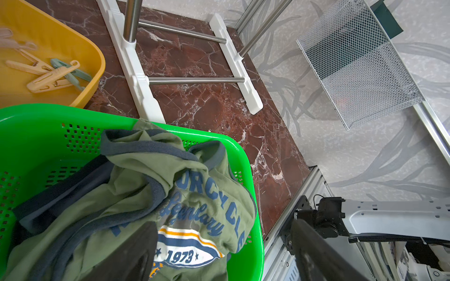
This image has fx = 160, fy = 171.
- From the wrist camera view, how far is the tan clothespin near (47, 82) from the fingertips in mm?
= 354
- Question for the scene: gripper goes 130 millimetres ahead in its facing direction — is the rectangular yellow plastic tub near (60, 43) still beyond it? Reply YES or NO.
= YES
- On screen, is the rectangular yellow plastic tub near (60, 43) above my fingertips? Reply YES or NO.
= YES
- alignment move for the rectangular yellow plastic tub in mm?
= left: 288; up: 105
